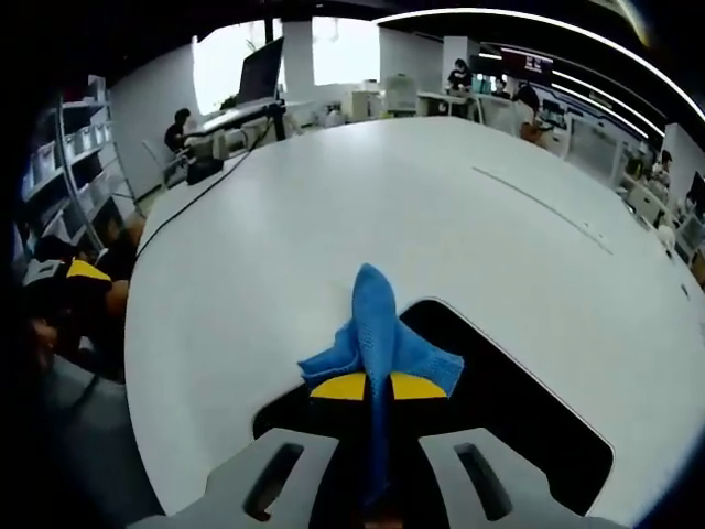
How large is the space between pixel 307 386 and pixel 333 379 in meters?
0.034

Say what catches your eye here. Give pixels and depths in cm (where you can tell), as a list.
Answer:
- mirror [518, 408]
- blue cloth [378, 331]: 11.2 cm
- white table [331, 198]: 28.0 cm

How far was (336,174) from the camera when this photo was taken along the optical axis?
0.335 meters

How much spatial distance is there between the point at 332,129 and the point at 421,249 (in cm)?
57.0

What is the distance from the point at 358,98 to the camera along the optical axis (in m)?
3.390

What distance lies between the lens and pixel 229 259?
208mm

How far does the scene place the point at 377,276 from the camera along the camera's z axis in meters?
0.132

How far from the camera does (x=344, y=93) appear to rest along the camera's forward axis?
3880 millimetres

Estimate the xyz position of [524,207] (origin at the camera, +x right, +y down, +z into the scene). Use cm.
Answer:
(23.1, -9.1, 27.5)

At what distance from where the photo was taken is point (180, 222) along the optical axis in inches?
10.89

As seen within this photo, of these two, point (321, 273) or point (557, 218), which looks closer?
point (321, 273)

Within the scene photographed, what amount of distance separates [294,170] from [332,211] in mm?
169

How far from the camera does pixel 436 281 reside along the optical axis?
18.2cm

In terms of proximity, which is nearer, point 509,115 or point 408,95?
point 509,115

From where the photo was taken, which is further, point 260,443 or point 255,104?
point 255,104

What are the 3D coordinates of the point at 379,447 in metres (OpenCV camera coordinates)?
(0.005, 0.077, 0.079)

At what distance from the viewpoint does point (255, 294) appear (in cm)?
17.7

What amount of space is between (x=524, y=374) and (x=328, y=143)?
21.26 inches
